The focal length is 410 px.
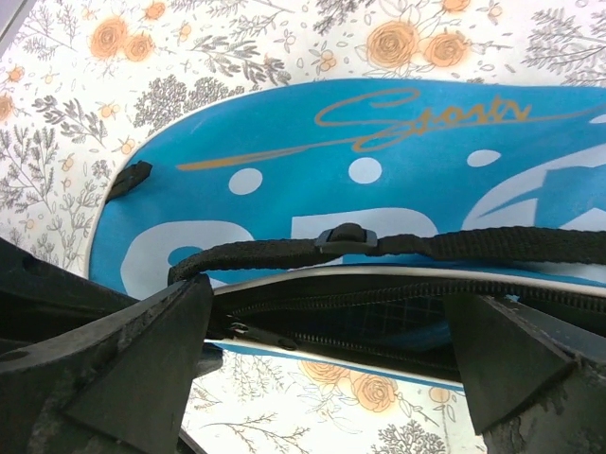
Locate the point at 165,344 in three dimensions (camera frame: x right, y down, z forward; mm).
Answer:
(-36, 31, 110)

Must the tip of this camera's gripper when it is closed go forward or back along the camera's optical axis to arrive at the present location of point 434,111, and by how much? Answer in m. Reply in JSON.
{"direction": "forward", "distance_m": 0.123}

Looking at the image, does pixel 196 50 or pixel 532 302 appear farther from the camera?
pixel 196 50

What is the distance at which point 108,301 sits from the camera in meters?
0.15

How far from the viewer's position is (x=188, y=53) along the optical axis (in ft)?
1.23

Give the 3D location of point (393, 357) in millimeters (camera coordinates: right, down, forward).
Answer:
(33, 47, 147)

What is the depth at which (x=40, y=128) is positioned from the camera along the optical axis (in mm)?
420

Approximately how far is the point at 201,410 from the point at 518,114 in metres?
0.31

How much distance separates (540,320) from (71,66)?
471 mm

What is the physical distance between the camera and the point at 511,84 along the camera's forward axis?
0.28 meters

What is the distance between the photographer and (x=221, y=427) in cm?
30.4

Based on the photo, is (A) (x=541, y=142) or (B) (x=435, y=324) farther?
(A) (x=541, y=142)

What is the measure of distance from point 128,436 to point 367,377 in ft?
0.69

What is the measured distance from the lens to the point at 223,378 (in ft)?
1.02

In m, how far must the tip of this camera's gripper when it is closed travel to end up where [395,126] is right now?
0.16

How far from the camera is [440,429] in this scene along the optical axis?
0.836 ft

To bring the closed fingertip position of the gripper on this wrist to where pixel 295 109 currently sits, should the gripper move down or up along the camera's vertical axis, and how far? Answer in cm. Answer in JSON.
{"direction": "up", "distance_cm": 10.6}

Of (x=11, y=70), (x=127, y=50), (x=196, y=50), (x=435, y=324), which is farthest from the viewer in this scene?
(x=11, y=70)

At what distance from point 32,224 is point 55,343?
375 mm

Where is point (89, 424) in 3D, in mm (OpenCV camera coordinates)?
(-39, 36, 76)

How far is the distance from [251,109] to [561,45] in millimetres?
222

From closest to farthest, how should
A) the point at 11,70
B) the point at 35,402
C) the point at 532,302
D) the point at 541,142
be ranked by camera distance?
1. the point at 35,402
2. the point at 532,302
3. the point at 541,142
4. the point at 11,70

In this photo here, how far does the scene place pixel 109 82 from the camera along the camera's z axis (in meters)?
0.40

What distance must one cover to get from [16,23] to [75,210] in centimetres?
24.5

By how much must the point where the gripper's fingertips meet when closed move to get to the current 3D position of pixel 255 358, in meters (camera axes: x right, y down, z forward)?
(-0.043, 0.078, 0.155)

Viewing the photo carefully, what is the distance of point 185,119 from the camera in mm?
331

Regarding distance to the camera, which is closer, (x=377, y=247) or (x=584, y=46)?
(x=377, y=247)
